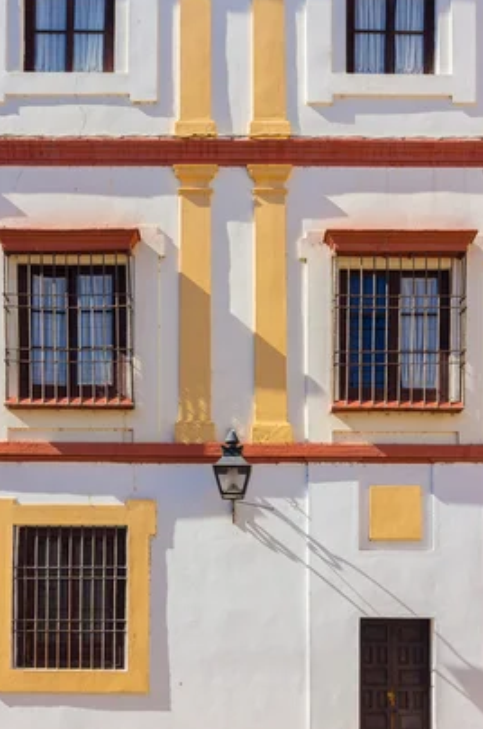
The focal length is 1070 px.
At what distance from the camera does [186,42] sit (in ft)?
32.5

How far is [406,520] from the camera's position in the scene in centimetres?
959

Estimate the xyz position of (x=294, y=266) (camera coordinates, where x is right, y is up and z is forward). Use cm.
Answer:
(48, 89, 979)

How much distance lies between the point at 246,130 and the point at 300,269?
1.37 m

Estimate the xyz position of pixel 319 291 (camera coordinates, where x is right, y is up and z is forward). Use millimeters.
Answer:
(713, 664, 9781)

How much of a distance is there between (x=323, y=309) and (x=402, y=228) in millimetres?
1018

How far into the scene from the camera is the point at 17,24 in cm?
992

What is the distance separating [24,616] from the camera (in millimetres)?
9524

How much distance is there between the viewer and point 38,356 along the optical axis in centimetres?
974

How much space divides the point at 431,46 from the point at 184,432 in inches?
168

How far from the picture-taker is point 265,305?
9.74 metres

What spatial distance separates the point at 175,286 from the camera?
9735mm

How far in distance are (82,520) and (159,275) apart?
233cm

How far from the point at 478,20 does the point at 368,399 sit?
11.9ft

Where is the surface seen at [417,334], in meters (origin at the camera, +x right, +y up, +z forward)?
(1.61, 0.27, 9.87)

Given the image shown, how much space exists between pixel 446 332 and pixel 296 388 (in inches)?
58.2

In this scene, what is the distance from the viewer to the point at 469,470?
9.69m

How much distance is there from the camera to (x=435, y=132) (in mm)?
9918
